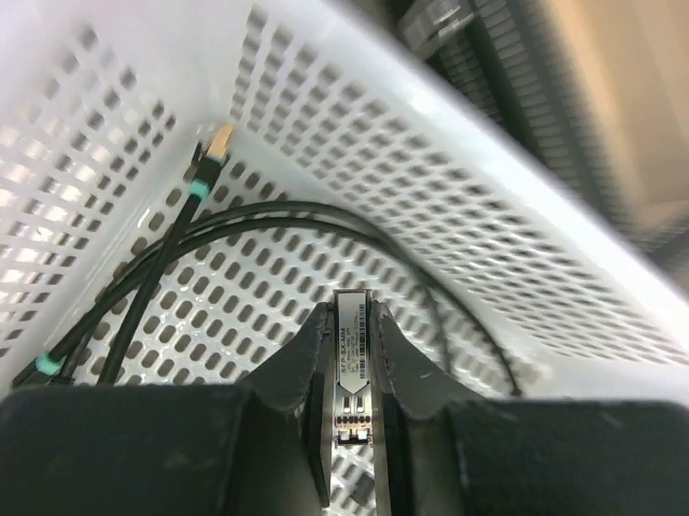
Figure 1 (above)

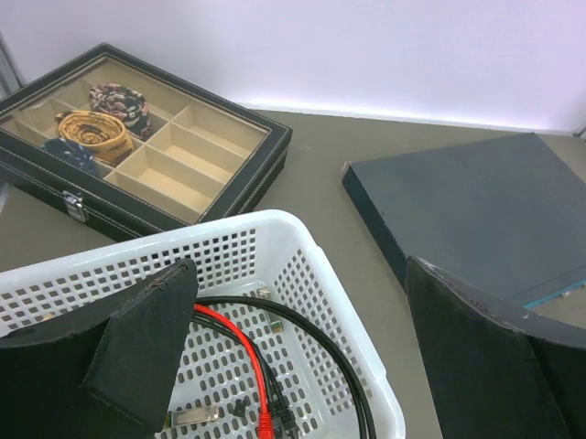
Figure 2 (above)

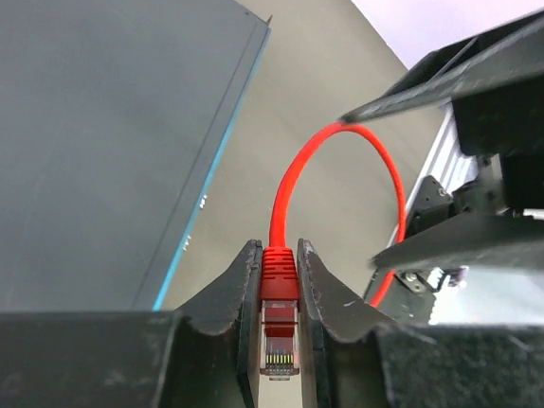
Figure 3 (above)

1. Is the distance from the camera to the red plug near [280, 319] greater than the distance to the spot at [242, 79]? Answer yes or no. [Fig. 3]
no
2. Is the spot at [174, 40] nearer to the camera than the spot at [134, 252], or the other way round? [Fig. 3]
The spot at [134, 252].
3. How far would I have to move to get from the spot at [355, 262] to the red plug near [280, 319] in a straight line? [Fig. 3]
The distance is about 15.2 inches.
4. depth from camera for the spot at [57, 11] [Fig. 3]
Depth: 12.5 inches.
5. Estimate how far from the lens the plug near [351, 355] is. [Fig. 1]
Its depth is about 5.3 inches.
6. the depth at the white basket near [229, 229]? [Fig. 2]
The depth is 14.5 inches.
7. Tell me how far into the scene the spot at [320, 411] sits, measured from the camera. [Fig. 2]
Close to 14.9 inches.
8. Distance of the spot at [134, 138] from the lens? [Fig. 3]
It's 12.8 inches away.
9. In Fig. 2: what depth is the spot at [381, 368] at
I'd estimate 12.4 inches.
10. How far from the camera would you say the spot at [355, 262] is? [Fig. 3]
It's 19.0 inches away.
